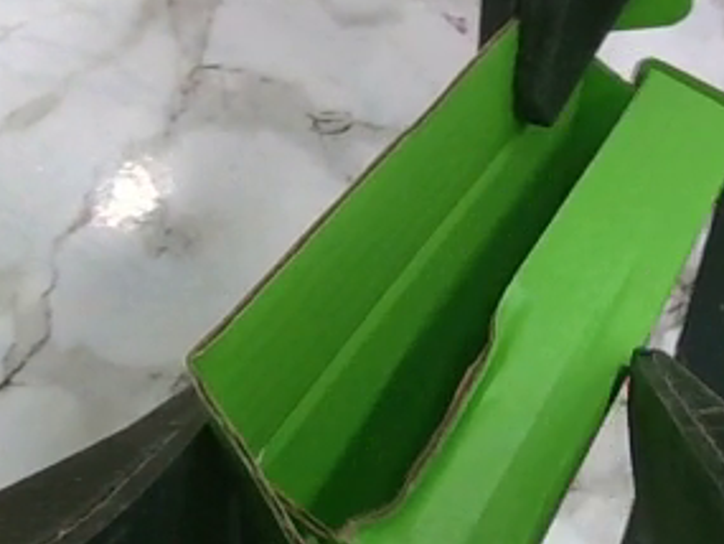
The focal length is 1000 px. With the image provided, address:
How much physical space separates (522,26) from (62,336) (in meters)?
0.12

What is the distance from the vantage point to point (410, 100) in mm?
299

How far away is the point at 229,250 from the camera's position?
0.827 feet

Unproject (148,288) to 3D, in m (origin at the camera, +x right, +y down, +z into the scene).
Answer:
(-0.049, 0.004, 0.239)

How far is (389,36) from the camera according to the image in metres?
0.31

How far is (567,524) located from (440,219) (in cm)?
12.8

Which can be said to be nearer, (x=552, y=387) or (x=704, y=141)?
(x=552, y=387)

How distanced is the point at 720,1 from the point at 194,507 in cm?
35.6

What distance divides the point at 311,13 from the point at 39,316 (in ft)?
0.41

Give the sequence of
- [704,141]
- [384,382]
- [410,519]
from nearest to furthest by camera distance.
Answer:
[410,519] → [384,382] → [704,141]

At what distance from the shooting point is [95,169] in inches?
9.78

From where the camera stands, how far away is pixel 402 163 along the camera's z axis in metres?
0.14

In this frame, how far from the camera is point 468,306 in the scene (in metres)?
0.16

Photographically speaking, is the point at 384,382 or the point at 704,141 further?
the point at 704,141

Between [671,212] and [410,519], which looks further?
[671,212]

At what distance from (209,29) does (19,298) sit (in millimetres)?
97

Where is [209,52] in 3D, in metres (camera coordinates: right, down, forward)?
(-0.041, -0.060, 0.278)

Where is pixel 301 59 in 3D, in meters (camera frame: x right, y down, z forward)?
(-0.017, -0.061, 0.289)

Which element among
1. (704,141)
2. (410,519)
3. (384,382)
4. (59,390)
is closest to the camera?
(410,519)

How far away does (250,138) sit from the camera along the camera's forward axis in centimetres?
27.0

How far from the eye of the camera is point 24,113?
0.25 m

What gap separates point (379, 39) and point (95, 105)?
9.2 cm

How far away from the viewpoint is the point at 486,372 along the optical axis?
138 mm
